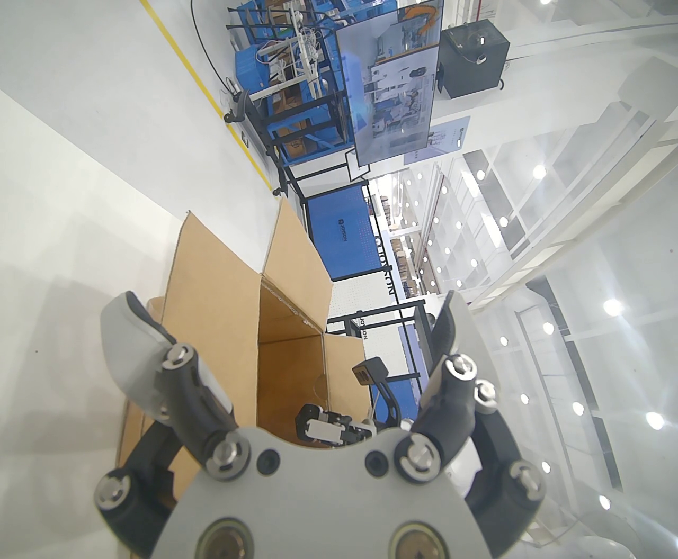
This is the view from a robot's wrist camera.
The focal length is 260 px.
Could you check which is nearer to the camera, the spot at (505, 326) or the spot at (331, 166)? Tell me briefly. The spot at (331, 166) is nearer the lens.
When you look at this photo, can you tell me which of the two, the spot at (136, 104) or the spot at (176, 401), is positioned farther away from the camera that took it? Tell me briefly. The spot at (136, 104) is farther.
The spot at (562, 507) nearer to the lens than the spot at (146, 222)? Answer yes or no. No
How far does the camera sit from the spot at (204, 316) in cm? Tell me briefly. Somewhere near 18.0 cm.
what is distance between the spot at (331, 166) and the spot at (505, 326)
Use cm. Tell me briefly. Roughly 475.0 cm.
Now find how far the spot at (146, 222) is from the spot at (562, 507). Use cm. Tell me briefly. I'd say 729.1 cm.
